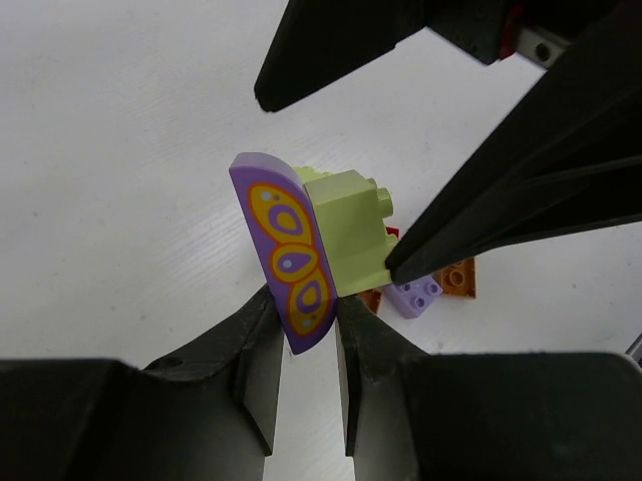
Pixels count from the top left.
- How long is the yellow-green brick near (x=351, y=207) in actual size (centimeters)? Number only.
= 4.1
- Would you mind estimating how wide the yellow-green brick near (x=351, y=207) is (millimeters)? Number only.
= 19
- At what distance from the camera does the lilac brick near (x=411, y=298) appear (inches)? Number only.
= 11.7
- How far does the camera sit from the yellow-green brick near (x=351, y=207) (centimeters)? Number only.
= 11.8
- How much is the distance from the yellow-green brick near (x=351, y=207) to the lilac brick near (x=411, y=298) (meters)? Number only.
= 0.195
